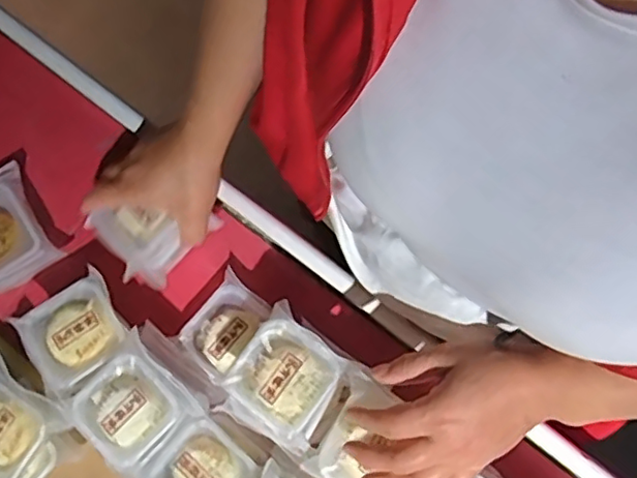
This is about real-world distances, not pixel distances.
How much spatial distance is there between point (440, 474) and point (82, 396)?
1.027 feet

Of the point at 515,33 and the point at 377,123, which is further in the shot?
the point at 377,123

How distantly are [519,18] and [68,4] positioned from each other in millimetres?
1749

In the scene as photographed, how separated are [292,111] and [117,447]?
32.9 cm

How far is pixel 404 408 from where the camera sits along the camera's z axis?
1.403ft

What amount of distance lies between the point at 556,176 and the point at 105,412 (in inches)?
17.64

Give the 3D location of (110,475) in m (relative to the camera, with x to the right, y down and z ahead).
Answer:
(-0.192, 0.218, 0.566)

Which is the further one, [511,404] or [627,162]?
[511,404]

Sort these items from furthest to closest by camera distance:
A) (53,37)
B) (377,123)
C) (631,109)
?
(53,37) > (377,123) > (631,109)

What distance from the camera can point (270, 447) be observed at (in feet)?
1.789

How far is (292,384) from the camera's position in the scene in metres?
0.508

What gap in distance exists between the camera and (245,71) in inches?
19.21

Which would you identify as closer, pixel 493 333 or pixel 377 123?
pixel 377 123

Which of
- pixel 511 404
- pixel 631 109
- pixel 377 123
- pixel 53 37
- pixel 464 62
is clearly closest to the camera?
pixel 631 109

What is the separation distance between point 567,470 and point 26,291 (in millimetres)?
553

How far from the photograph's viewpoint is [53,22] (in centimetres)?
166.2

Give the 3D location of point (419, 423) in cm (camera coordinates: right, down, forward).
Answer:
(6.8, 12.5, 41.7)

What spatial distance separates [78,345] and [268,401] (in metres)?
0.187

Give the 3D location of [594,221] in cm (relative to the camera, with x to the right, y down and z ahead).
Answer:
(10.1, -0.6, 22.4)

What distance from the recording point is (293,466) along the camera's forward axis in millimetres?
530

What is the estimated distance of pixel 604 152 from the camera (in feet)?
0.705

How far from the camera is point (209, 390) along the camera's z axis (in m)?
0.569

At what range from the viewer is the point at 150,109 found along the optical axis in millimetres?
1865
